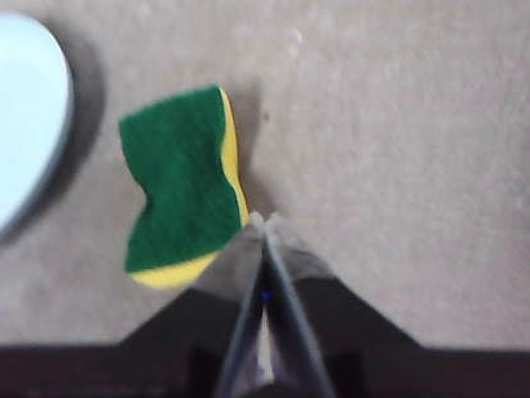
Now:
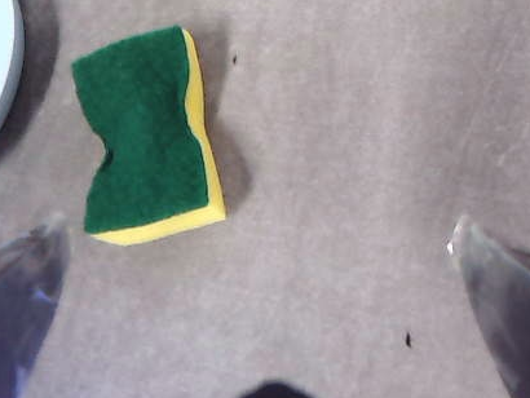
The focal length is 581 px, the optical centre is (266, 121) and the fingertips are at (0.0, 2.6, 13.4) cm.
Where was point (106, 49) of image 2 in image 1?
[150, 107]
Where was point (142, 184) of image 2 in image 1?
[181, 226]
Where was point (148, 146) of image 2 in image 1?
[187, 192]
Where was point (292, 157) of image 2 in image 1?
[321, 203]
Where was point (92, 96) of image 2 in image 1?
[135, 149]
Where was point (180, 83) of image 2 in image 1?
[217, 136]
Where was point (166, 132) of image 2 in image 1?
[203, 179]
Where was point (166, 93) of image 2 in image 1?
[204, 145]
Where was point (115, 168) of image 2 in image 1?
[155, 213]
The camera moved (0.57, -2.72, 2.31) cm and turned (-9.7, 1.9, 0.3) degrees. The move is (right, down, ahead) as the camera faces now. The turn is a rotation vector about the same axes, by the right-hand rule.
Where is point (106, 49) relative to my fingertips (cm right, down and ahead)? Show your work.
Match in image 1: (150, 107)
Lens distortion: small
Without the rotation = (150, 107) rotated by (9.7, -1.9, -0.3) degrees = (127, 7)
Shift in y = 7 − 49 = -42 px
Pixels from centre = 7 − 121 = -114 px
Depth = (focal length × move down − pixels from centre × move ahead) ÷ shift = (581 × (-2.72) − (-114) × 2.31) ÷ (-42) = (-1580.32 − (-263.34)) ÷ (-42) = -1316.98 ÷ (-42) = 31.4 cm
Right of the camera = (x − centre x) × depth ÷ focal length = (106 − 266) × 31.4 ÷ 581 = -8.6 cm
Down from the camera = (y − centre y) × depth ÷ focal length = (49 − 121) × 31.4 ÷ 581 = -3.9 cm
From the fingertips = (right, down, depth) − fingertips = (-8.6, -3.9, 31.4) − (0.0, 2.6, 13.4) = (-8.6, -6.5, 18.0) cm
Between the fingers? no
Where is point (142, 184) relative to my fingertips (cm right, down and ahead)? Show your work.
Match in image 1: (181, 226)
Lens distortion: small
Without the rotation = (181, 226) rotated by (9.7, -1.9, -0.3) degrees = (163, 127)
Shift in y = 127 − 184 = -57 px
Pixels from centre = 127 − 121 = 6 px
Depth = (focal length × move down − pixels from centre × move ahead) ÷ shift = (581 × (-2.72) − 6 × 2.31) ÷ (-57) = (-1580.32 − 13.86) ÷ (-57) = -1594.18 ÷ (-57) = 28.0 cm
Right of the camera = (x − centre x) × depth ÷ focal length = (142 − 266) × 28.0 ÷ 581 = -6.0 cm
Down from the camera = (y − centre y) × depth ÷ focal length = (184 − 121) × 28.0 ÷ 581 = 3.0 cm
From the fingertips = (right, down, depth) − fingertips = (-6.0, 3.0, 28.0) − (0.0, 2.6, 13.4) = (-6.0, 0.4, 14.6) cm
Between the fingers? no
